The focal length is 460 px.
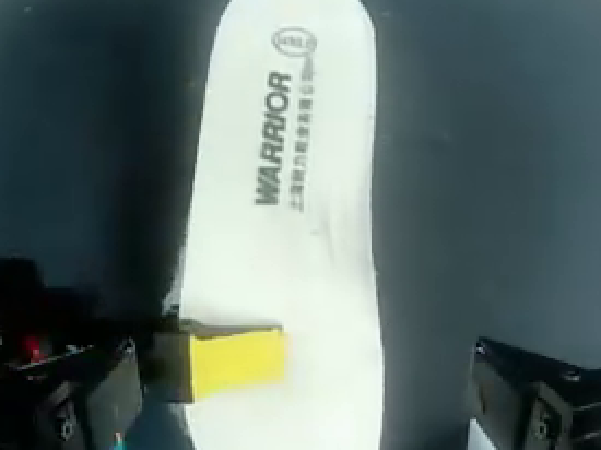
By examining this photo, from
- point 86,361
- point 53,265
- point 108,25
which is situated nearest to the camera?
point 86,361

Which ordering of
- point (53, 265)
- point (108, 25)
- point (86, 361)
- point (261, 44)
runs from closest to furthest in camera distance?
point (86, 361), point (261, 44), point (108, 25), point (53, 265)

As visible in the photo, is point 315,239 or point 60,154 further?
point 60,154

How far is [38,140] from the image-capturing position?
347mm

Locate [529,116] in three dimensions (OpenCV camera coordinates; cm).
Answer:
(17.7, -8.1, 31.8)

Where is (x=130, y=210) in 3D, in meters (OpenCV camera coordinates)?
(-0.137, -0.010, 0.354)

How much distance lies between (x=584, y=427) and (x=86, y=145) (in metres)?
0.37

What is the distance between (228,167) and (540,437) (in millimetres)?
139

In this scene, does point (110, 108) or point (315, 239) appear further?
point (110, 108)

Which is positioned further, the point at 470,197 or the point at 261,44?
the point at 470,197

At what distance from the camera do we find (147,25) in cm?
32.0

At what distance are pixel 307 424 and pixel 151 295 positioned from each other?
0.23 m

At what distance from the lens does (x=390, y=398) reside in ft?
1.24

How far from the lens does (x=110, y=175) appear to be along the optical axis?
0.35 m

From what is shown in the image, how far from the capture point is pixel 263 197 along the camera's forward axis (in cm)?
17.5

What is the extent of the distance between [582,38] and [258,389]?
0.35m

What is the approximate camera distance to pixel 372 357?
0.18 metres

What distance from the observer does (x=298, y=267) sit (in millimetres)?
177

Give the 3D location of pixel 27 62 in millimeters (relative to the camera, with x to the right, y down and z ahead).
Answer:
(-238, -136, 332)

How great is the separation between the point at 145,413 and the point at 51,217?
0.20m

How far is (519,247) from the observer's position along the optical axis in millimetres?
341

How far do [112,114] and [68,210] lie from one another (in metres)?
0.09

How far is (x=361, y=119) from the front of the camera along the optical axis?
175mm
